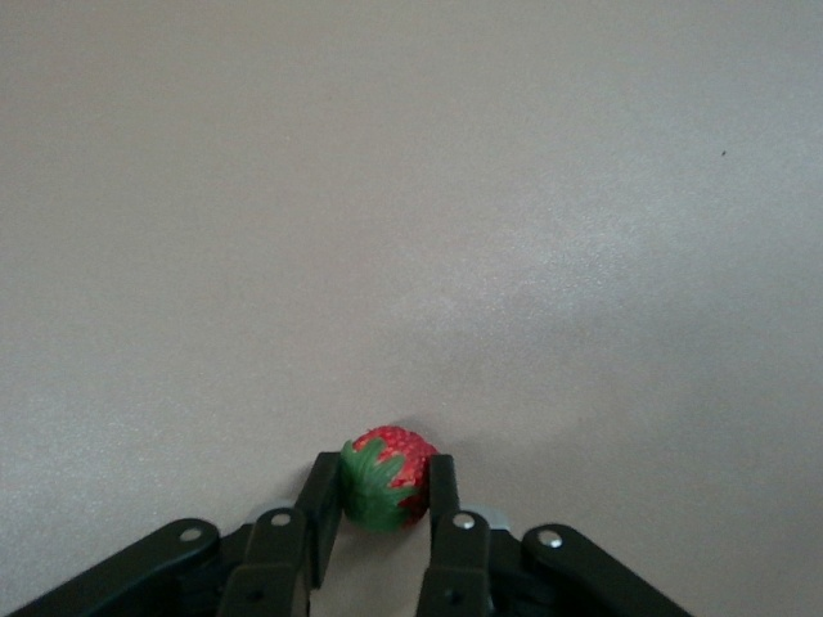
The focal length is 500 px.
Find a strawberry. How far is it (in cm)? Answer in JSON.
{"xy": [382, 478], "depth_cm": 14.4}
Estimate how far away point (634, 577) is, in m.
0.098
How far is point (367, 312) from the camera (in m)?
0.181
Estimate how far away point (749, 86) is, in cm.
22.2
